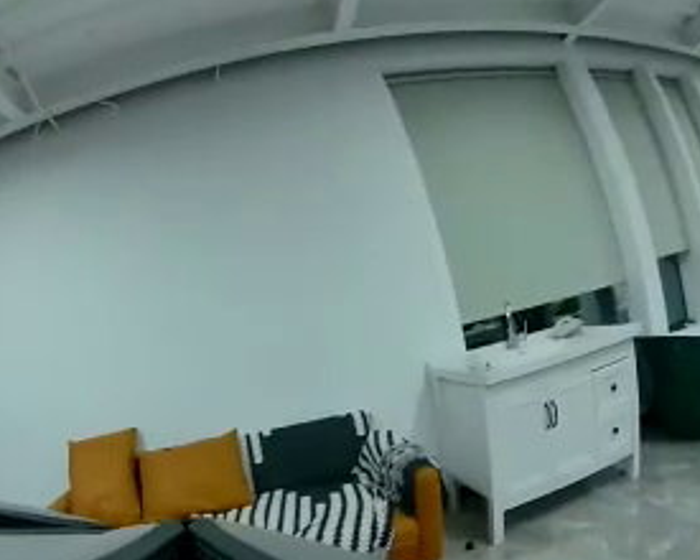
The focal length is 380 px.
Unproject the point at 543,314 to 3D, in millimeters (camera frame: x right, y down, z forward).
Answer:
(1265, 194, 2624)

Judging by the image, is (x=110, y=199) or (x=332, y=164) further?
(x=332, y=164)

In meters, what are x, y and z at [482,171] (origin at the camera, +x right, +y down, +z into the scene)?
(0.871, -0.693, 2.653)

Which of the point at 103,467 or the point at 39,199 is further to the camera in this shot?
the point at 39,199

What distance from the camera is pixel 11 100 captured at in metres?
1.500

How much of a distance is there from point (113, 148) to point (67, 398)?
148.5cm

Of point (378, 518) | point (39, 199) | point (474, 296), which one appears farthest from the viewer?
point (474, 296)

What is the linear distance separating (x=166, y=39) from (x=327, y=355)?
79.51 inches

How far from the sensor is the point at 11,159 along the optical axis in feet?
5.708

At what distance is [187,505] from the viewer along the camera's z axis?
1.444 meters

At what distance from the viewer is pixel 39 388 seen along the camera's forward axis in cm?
157.3

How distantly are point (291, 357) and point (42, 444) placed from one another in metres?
1.500

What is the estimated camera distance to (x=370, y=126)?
7.658 ft

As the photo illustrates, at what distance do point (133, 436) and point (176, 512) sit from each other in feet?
1.601

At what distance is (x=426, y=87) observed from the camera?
267.2 cm

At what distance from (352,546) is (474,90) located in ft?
9.335

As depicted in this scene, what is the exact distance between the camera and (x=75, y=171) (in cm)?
183.7

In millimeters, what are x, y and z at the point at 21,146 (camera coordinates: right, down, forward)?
(-1906, -932, 1770)

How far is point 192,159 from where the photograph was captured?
6.646 ft

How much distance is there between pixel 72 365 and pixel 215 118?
1.640 meters

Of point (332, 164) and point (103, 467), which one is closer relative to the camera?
point (103, 467)

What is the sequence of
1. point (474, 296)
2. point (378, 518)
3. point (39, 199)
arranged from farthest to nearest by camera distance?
point (474, 296), point (39, 199), point (378, 518)

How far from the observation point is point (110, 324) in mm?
1752
